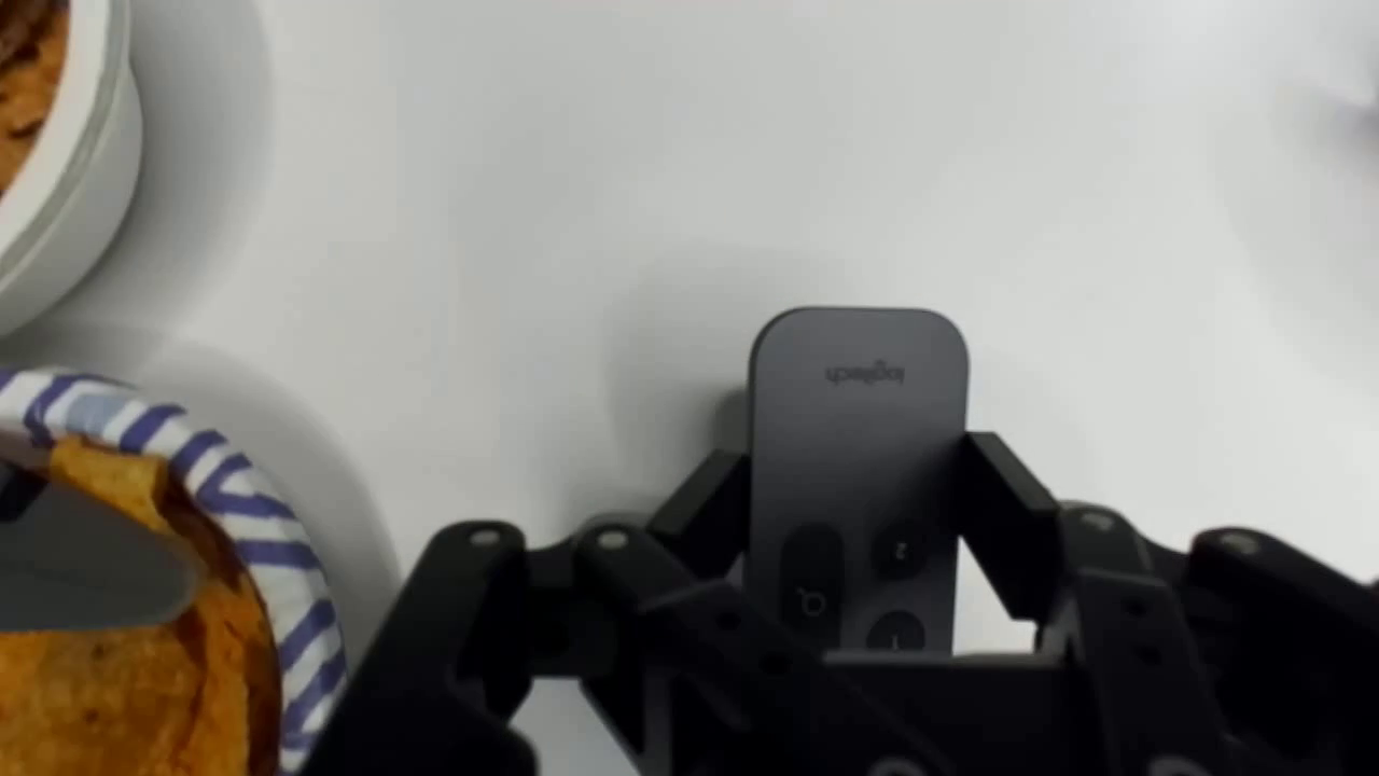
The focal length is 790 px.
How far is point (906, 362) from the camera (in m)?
0.160
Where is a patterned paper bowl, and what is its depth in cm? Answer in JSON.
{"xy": [55, 402], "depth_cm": 16.7}
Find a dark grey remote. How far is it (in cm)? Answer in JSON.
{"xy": [859, 370], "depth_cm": 16.0}
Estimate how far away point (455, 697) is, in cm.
8.7
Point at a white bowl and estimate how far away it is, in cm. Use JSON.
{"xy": [65, 203], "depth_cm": 15.9}
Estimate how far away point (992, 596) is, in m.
0.210
